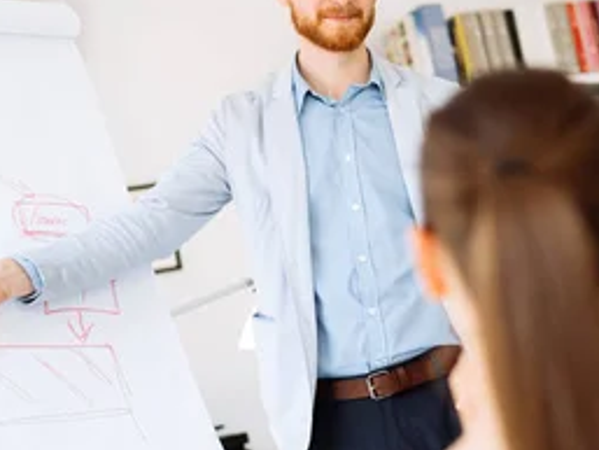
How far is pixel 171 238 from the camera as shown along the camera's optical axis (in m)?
2.16

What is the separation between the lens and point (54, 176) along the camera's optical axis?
2199 mm

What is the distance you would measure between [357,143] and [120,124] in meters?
2.83

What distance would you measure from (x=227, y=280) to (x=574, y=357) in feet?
13.7

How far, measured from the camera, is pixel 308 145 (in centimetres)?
215

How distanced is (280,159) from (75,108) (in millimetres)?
432

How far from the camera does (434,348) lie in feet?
6.66

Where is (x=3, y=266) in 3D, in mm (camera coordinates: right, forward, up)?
(-449, 1947, -65)

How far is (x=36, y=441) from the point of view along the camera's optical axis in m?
1.89

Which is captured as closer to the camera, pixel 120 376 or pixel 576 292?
pixel 576 292

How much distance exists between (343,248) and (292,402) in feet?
0.92

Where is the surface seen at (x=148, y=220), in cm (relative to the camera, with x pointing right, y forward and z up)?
(-26, 214, 1)

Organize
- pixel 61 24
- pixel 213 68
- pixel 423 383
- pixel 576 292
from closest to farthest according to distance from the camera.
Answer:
pixel 576 292
pixel 423 383
pixel 61 24
pixel 213 68

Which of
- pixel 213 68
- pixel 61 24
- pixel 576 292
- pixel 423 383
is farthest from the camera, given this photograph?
pixel 213 68

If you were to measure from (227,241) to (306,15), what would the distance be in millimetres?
2767

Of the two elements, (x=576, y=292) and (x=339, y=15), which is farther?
(x=339, y=15)

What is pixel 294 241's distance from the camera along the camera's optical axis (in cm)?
205

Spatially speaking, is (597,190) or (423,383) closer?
(597,190)

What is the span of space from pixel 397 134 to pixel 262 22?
120 inches

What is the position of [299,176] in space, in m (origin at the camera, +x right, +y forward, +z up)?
(0.00, 2.09, 0.08)

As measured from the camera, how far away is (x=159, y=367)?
2.10 m

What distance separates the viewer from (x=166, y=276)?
4786 mm

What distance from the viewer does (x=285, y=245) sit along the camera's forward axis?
6.75 ft
